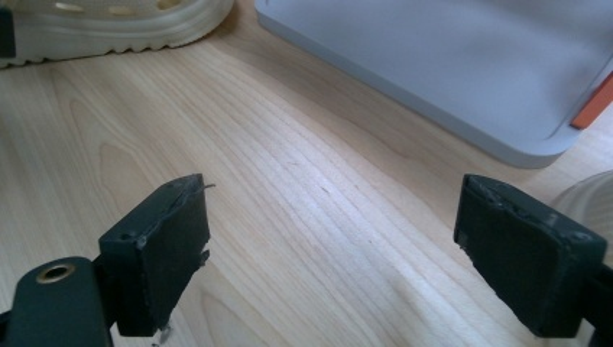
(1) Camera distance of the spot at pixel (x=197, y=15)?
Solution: 24 centimeters, roughly.
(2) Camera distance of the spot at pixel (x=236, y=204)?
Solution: 17 centimeters, roughly.
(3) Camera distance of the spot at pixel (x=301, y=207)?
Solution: 17 centimeters, roughly.
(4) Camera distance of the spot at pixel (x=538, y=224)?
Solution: 7 centimeters, roughly.
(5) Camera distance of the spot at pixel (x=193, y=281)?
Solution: 16 centimeters, roughly.
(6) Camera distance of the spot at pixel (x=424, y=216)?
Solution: 16 centimeters, roughly.
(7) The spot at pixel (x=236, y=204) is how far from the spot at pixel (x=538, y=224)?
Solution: I get 14 centimeters.
